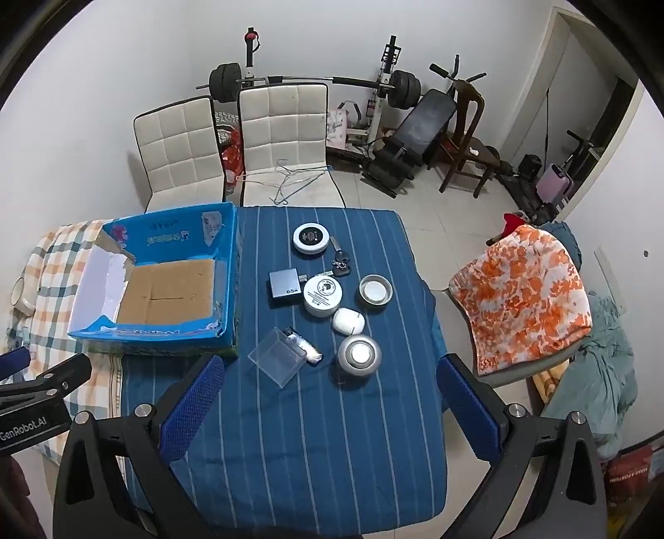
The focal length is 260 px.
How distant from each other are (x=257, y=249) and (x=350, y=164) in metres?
1.687

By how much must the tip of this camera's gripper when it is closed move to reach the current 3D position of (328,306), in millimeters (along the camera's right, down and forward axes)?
(-3, 5, 307)

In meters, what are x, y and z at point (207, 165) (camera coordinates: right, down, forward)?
(-0.576, -0.550, 1.021)

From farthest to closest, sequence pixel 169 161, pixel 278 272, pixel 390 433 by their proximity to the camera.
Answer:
1. pixel 169 161
2. pixel 278 272
3. pixel 390 433

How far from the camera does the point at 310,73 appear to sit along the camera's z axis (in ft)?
5.039

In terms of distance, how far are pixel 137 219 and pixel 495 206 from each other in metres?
2.512

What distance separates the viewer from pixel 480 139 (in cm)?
204.1

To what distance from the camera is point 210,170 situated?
104.3cm

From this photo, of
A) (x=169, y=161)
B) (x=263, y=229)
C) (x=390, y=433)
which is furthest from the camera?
(x=169, y=161)

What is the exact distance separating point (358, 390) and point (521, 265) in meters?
0.589

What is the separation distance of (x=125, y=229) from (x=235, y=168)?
4.422 ft

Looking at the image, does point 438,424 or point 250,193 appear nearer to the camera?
point 438,424

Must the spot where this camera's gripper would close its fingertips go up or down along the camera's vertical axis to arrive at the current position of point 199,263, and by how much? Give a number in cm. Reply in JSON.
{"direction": "up", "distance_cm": 7.4}

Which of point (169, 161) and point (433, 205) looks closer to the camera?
point (169, 161)

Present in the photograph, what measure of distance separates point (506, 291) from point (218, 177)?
127.5cm

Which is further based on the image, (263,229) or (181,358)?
(263,229)

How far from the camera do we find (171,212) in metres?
0.415

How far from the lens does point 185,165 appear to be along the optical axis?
3.227 feet

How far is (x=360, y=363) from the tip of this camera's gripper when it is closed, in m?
0.265

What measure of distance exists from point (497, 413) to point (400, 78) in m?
1.985

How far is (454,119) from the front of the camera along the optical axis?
170.4 cm

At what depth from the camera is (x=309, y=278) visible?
50.0 centimetres

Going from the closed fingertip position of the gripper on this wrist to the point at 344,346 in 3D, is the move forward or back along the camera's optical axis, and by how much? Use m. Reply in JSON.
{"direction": "forward", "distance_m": 0.261}

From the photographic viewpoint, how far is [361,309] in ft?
1.567

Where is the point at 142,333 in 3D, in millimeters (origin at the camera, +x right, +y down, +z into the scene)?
(-311, 87, 337)

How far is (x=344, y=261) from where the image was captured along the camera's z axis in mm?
526

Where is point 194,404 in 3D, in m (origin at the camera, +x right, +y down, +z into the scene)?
(-0.054, 0.049, 0.083)
